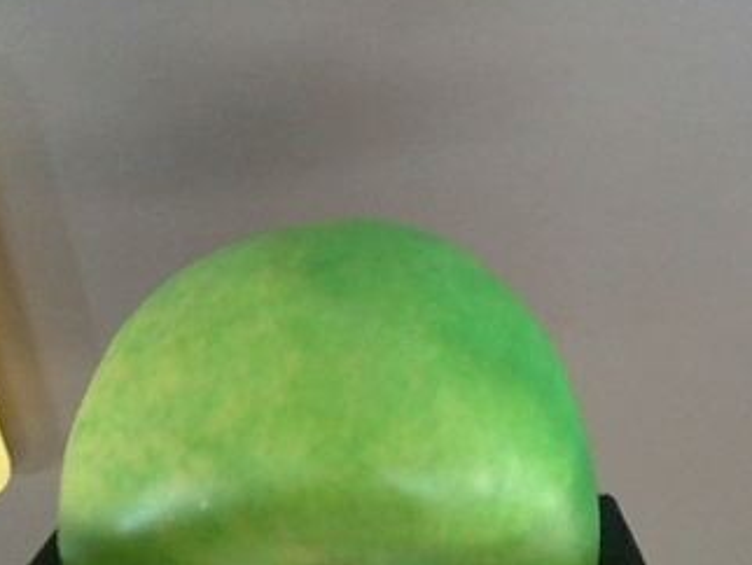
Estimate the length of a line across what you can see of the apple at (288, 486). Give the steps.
Real span ≈ 7.3 cm
Edges: (61, 486), (594, 486)
Apparent span = 594 − 61 = 533 px
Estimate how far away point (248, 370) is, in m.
0.11
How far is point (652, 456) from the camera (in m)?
0.51
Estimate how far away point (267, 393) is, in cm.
11.1
